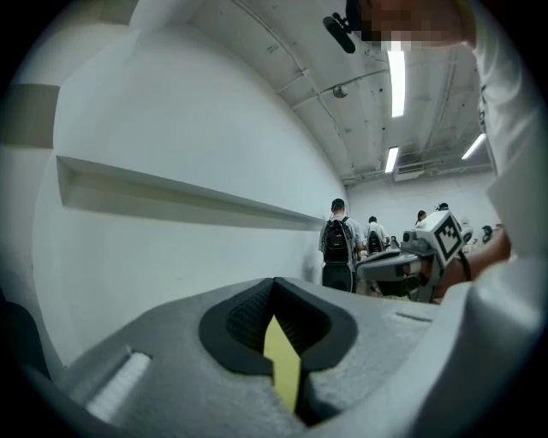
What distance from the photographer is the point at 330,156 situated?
2716 mm

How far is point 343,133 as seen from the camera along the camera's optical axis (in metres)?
2.215

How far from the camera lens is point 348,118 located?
184.3 centimetres

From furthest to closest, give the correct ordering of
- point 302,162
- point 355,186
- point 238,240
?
point 355,186
point 302,162
point 238,240

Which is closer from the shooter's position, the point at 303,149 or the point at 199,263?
the point at 199,263

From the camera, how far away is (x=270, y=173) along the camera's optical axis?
941 mm

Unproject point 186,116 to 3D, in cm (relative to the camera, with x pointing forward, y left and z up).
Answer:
(47.0, 43.4, 49.8)

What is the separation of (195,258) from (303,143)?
71.37 inches

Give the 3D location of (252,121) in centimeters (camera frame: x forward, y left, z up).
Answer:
(85.7, 16.7, 74.3)

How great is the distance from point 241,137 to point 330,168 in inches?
97.43

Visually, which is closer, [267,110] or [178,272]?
[178,272]

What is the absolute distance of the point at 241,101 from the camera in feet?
2.589

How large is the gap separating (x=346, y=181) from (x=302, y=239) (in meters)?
3.457

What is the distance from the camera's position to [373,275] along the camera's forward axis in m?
0.162

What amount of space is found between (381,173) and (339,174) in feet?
4.813

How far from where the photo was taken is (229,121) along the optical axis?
2.230 feet

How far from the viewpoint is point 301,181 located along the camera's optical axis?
136.0 centimetres

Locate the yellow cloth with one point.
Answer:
(282, 368)
